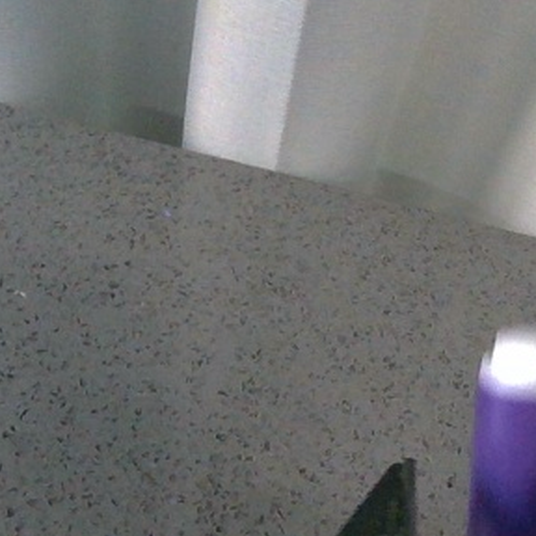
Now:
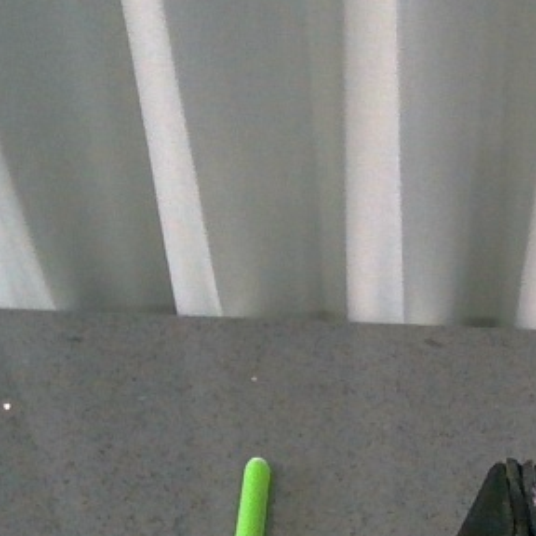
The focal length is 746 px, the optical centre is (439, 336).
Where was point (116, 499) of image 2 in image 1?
out of view
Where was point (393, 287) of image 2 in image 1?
out of view
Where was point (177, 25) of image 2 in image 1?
out of view
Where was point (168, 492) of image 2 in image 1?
out of view
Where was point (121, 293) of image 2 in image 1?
out of view
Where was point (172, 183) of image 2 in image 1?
out of view
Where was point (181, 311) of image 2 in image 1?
out of view
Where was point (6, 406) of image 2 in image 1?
out of view
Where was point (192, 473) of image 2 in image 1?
out of view
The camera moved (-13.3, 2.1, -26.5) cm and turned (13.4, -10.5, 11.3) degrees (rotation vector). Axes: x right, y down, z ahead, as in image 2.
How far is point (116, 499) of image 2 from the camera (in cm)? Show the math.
In image 1: out of view, so can't triangulate
Estimated depth: about 44.4 cm
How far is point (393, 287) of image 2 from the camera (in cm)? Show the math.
In image 1: out of view, so can't triangulate
Estimated depth: about 60.1 cm
